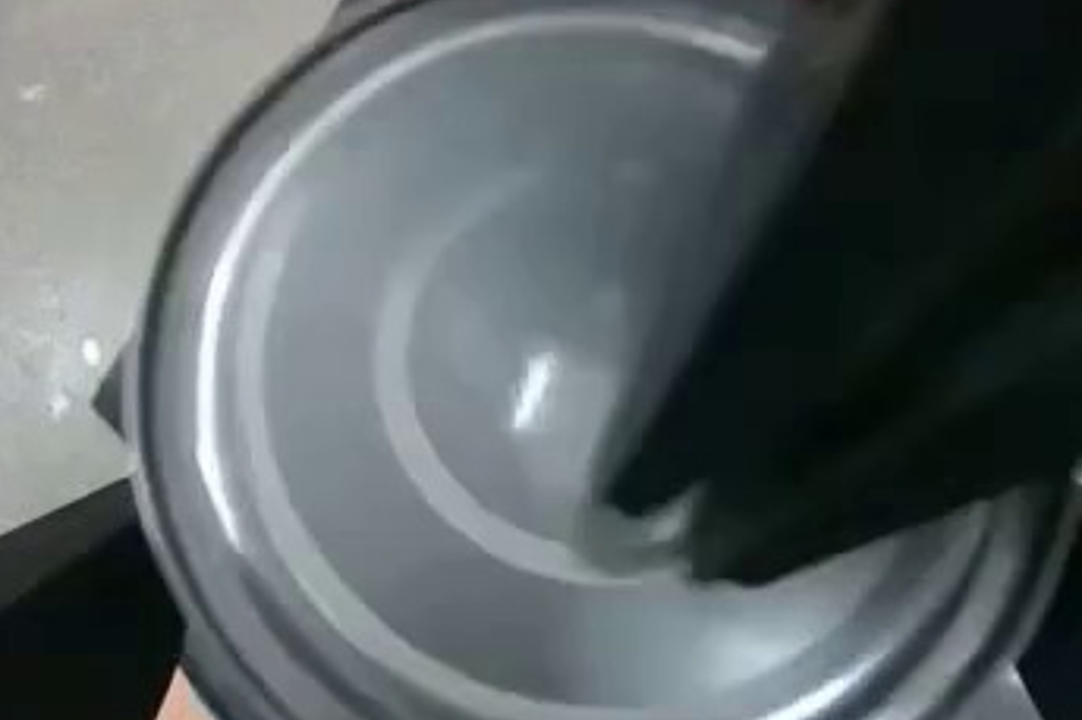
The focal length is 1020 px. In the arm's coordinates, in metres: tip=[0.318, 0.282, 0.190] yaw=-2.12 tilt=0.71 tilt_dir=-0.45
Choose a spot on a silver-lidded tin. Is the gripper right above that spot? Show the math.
Silver-lidded tin: pixel (567, 548)
Spot straight below the gripper: (593, 503)
Offset right in the picture ≈ -0.002 m
Offset up in the picture ≈ -0.008 m
Picture right, in the arm's axes = (cos(yaw), sin(yaw)) = (cos(-2.12), sin(-2.12)) = (-0.522, -0.853)
Picture up, in the arm's axes = (-sin(yaw), cos(yaw)) = (0.853, -0.522)
Move = offset right × picture right + offset up × picture up = -0.002 × (-0.522, -0.853) + (-0.008) × (0.853, -0.522) = (-0.006, 0.006) m
Target = tip + move = (0.318, 0.282) + (-0.006, 0.006) = (0.312, 0.288) m
Distance to move = √((-0.006)² + 0.006²) = 0.008 m
Lined up (within 0.02 m)? 0.008 < 0.02, so yes
